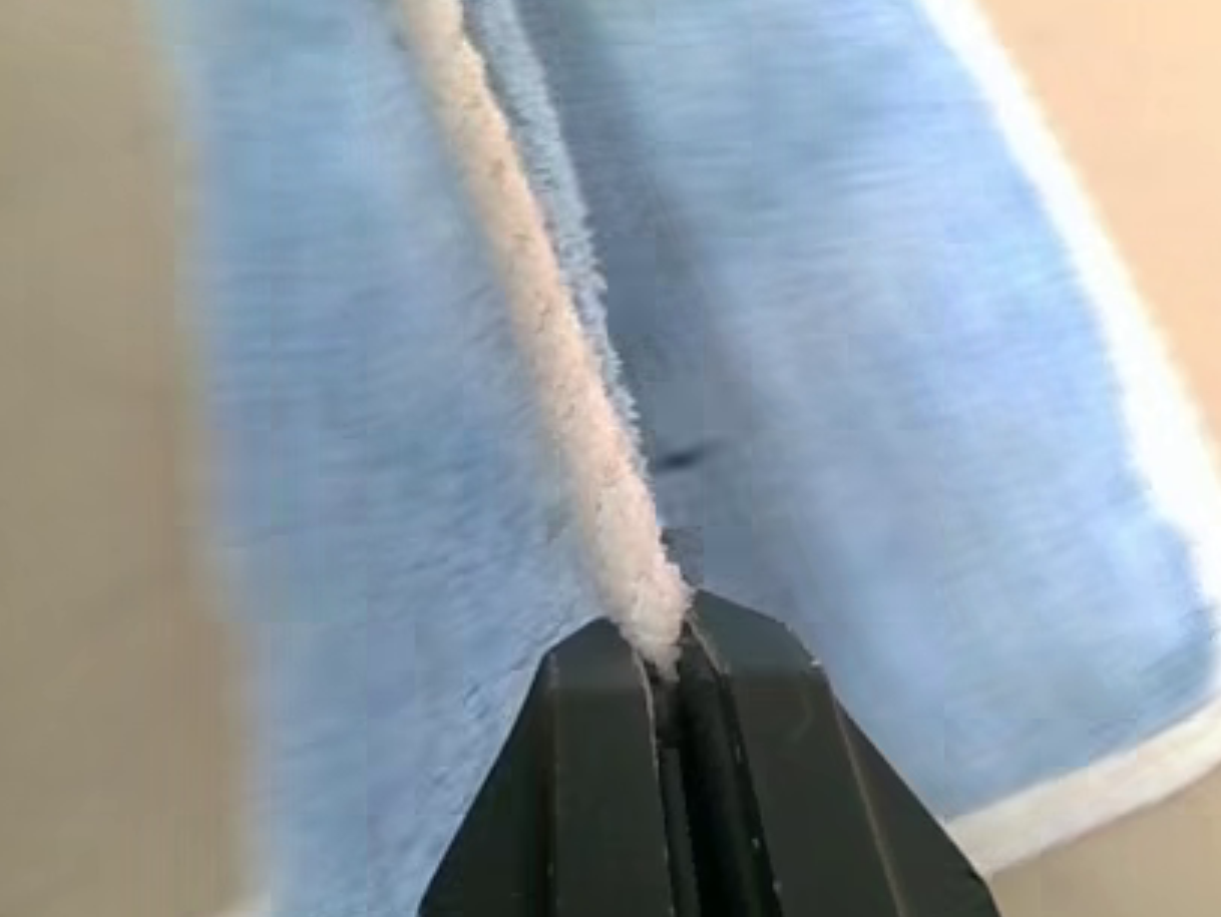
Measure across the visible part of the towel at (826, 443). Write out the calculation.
True size ≈ 15.0 cm
Edges: (211, 514), (1185, 403)
Size in the image = √((1185 − 211)² + (514 − 403)²) = 980 px
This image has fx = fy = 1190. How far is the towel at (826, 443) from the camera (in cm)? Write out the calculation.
Depth = focal length × true size ÷ size in the image = 1190 × 15.0 ÷ 980 = 18.2 cm
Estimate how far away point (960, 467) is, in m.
0.176
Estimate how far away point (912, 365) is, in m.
0.183
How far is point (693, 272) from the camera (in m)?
0.184
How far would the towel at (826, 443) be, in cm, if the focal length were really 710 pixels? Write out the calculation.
Depth = focal length × true size ÷ size in the image = 710 × 15.0 ÷ 980 = 10.9 cm
